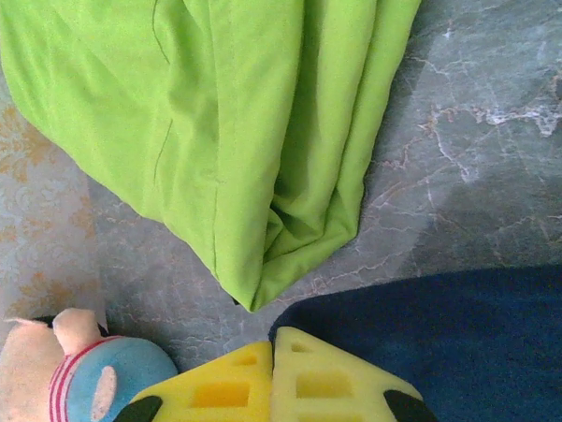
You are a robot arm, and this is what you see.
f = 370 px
depth to the spot at pixel <194, 350>: 25 centimeters
the spot at pixel <294, 175> depth value: 14 centimeters
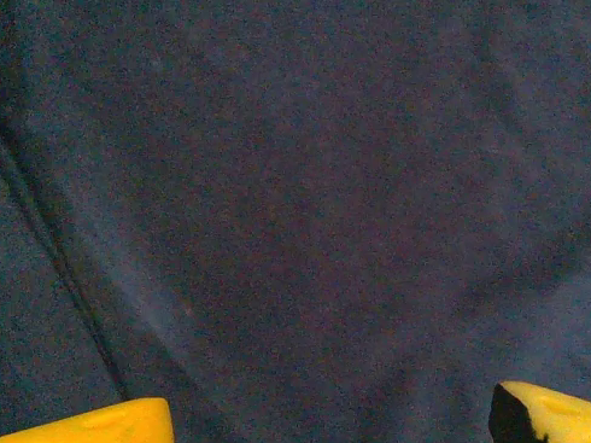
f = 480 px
depth to the spot at pixel <544, 217>: 18 centimeters
the spot at pixel <325, 187> depth value: 16 centimeters
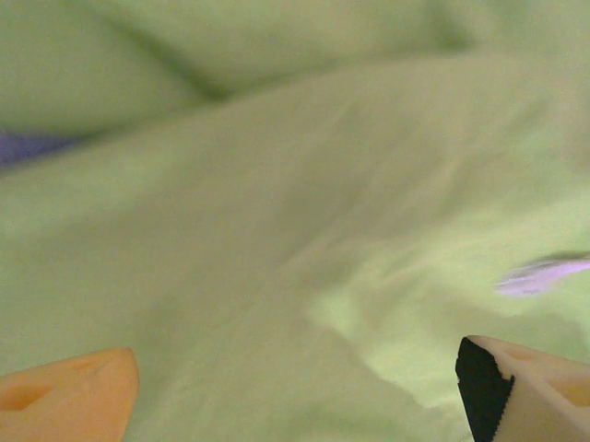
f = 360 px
depth to the spot at pixel <466, 209>: 21 centimeters
the spot at pixel <568, 83> depth value: 20 centimeters
